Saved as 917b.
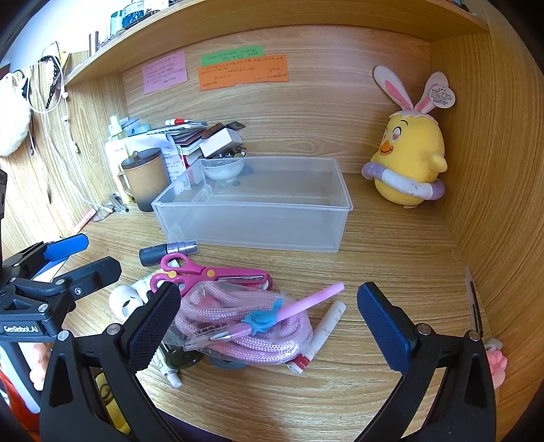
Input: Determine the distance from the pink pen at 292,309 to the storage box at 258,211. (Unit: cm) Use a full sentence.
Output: The segment joining the pink pen at 292,309 and the storage box at 258,211 has a length of 12.3 cm.
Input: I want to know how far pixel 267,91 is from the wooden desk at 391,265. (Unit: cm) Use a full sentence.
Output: The estimated distance from the wooden desk at 391,265 to pixel 267,91 is 40.9 cm.
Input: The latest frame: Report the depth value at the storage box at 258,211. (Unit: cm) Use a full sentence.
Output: The camera depth at the storage box at 258,211 is 24.4 cm.
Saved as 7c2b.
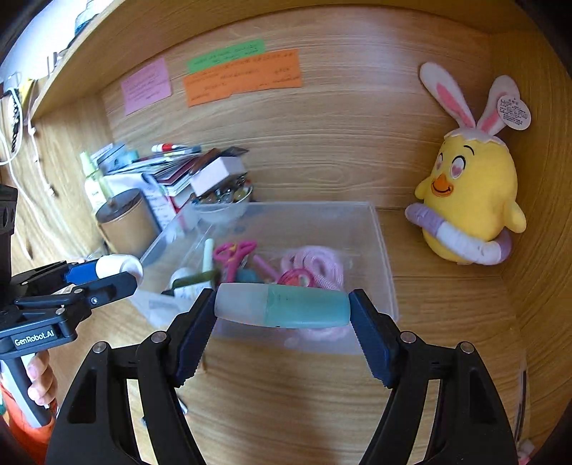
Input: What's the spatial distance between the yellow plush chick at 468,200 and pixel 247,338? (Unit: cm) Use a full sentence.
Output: The actual distance between the yellow plush chick at 468,200 and pixel 247,338 is close to 28.0 cm.
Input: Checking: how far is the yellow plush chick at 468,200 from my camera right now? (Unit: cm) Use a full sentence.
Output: From where the picture was taken, the yellow plush chick at 468,200 is about 17.5 cm away.
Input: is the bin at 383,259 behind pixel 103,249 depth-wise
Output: no
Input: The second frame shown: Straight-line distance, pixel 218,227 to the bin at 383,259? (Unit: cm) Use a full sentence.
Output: The actual distance between pixel 218,227 and the bin at 383,259 is close to 24.6 cm.
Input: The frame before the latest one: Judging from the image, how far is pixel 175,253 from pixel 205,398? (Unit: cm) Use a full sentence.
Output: The distance separating pixel 175,253 and pixel 205,398 is roughly 16.9 cm.
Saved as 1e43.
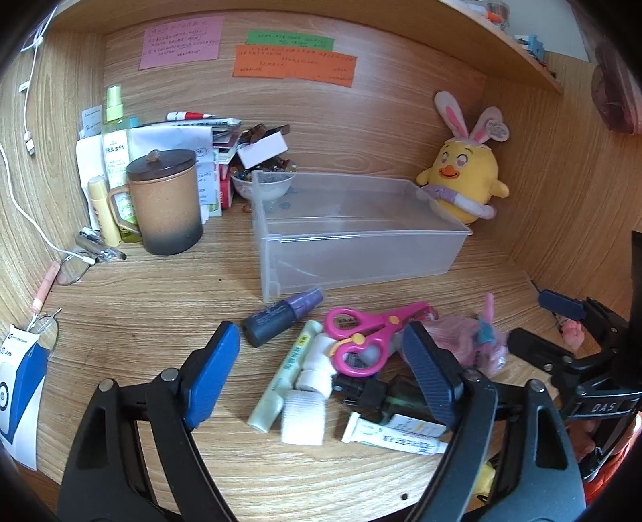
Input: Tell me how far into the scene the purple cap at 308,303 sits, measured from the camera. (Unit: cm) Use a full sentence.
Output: The camera is separated from the purple cap at 308,303 by 22.8 cm.
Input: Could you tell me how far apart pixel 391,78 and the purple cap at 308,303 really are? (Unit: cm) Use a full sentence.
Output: Pixel 391,78 and the purple cap at 308,303 are 43.1 cm apart.
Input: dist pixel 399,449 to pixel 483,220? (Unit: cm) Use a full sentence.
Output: Measured in 3D, the distance from pixel 399,449 to pixel 483,220 is 50.7 cm.
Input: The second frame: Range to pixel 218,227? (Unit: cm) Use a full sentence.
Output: From where the picture was taken, pixel 218,227 is about 33.4 cm away.
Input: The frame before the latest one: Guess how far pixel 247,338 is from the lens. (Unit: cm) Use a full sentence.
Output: The depth of pixel 247,338 is 20.4 cm.
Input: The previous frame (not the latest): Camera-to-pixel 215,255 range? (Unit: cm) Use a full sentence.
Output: Measured from the camera, pixel 215,255 is 29.7 cm away.
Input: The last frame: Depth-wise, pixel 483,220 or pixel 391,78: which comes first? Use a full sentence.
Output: The nearer to the camera, of pixel 483,220 and pixel 391,78, is pixel 391,78.
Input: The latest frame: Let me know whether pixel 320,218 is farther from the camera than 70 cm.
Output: no
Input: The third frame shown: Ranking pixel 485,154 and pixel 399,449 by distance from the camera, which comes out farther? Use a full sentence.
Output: Comparing pixel 485,154 with pixel 399,449, the object at greater depth is pixel 485,154.
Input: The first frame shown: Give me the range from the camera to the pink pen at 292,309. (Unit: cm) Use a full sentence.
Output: The camera is separated from the pink pen at 292,309 by 16.2 cm.
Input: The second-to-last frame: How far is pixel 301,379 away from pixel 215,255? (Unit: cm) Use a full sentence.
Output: A straight line from pixel 301,379 to pixel 215,255 would be 19.6 cm long.
